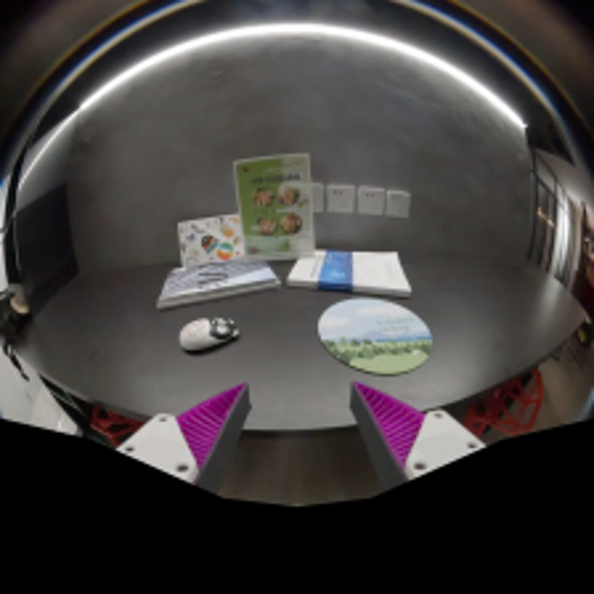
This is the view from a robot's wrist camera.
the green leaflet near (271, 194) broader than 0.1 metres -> yes
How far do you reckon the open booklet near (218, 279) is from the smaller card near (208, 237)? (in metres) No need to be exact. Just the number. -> 0.20
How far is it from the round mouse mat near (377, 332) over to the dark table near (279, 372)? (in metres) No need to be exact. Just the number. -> 0.19
